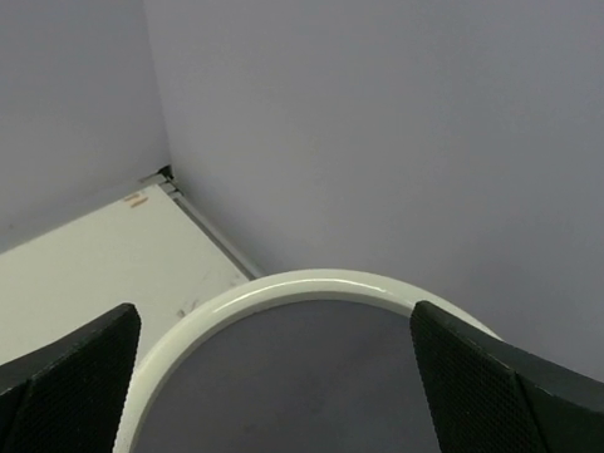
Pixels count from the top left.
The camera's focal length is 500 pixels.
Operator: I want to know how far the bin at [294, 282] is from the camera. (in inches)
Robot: Looks like 13.1 in.
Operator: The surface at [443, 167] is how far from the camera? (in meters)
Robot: Somewhere near 0.401 m.
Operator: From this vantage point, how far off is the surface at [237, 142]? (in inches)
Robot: Roughly 25.3 in from the viewpoint.
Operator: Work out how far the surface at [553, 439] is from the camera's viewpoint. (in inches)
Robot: Maybe 3.0 in.
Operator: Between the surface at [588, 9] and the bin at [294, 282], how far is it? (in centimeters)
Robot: The distance is about 23.2 cm.
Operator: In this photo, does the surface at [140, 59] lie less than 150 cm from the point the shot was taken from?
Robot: yes
